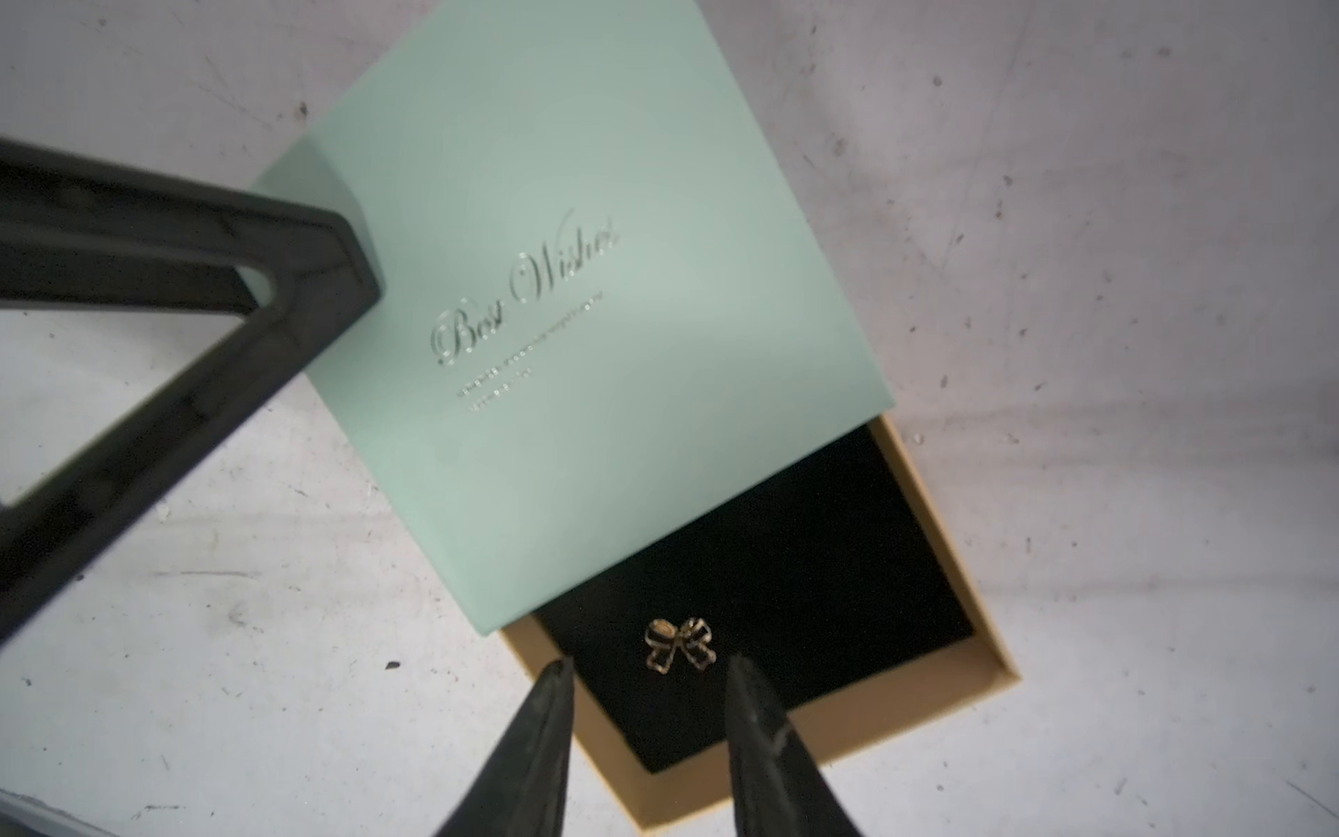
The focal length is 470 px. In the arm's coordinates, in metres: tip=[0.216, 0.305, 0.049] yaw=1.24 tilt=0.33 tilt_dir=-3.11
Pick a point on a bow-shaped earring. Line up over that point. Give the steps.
Bow-shaped earring: at (667, 637)
Spot straight below the gripper: (672, 599)
Offset right in the picture ≈ -0.002 m
Offset up in the picture ≈ -0.010 m
Picture right, in the arm's axes = (cos(yaw), sin(yaw)) = (cos(1.24), sin(1.24)) = (0.325, 0.946)
Picture up, in the arm's axes = (-sin(yaw), cos(yaw)) = (-0.946, 0.325)
Move = offset right × picture right + offset up × picture up = -0.002 × (0.325, 0.946) + (-0.010) × (-0.946, 0.325) = (0.009, -0.005) m
New position = tip + move = (0.216, 0.305) + (0.009, -0.005) = (0.225, 0.300) m
Length of the move = √(0.009² + (-0.005)²) = 0.010 m
Lined up before moving (within 0.02 m)? 0.010 < 0.02, so yes
